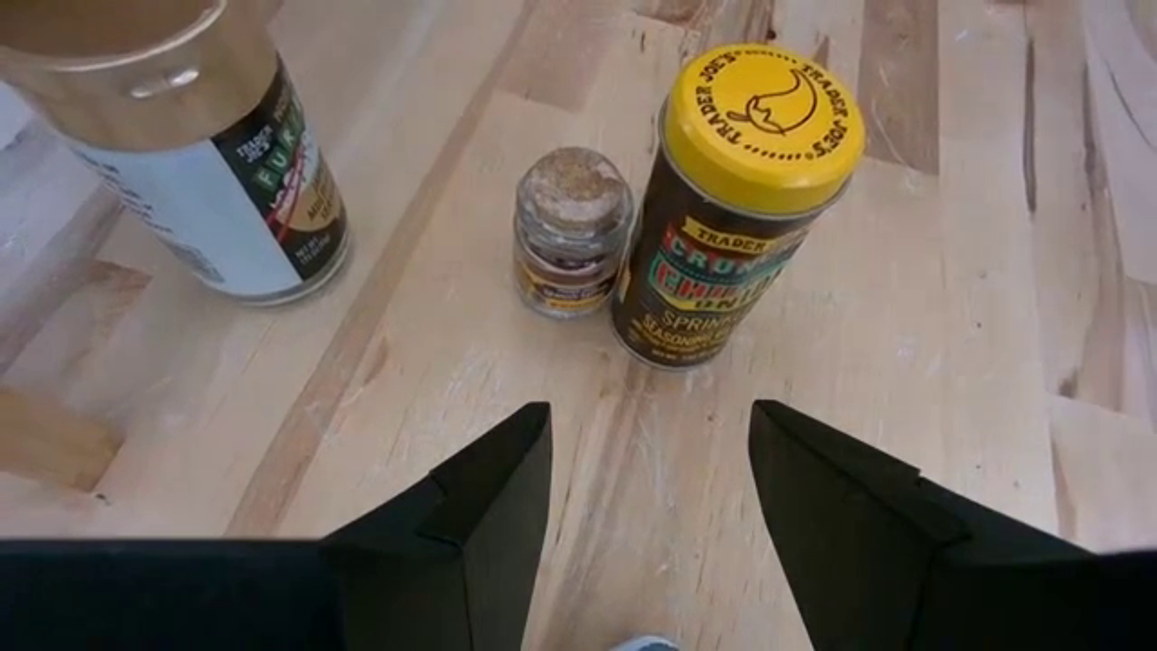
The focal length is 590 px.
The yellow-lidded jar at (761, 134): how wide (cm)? 4.3cm
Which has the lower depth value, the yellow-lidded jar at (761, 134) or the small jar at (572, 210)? the yellow-lidded jar
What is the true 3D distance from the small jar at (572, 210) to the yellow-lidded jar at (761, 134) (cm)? 6.8cm
